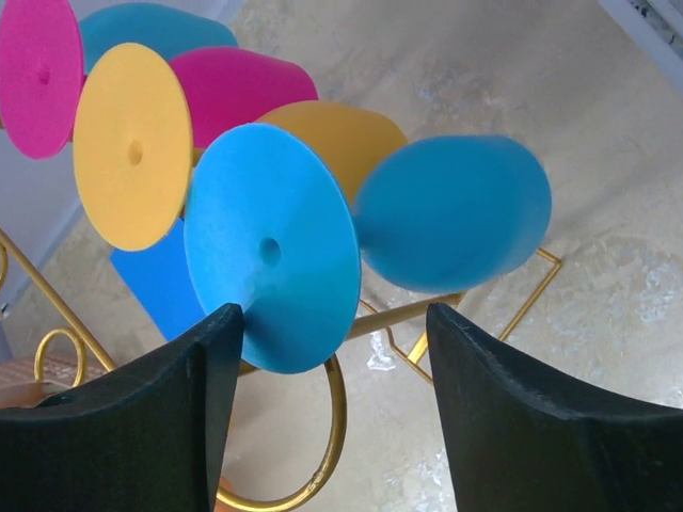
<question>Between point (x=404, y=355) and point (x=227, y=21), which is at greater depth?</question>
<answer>point (x=227, y=21)</answer>
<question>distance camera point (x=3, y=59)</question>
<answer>22.1 cm</answer>
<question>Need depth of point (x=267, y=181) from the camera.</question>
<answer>13.5 cm</answer>
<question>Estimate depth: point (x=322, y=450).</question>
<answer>54.6 cm</answer>
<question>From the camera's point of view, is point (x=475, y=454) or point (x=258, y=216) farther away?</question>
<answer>point (x=258, y=216)</answer>
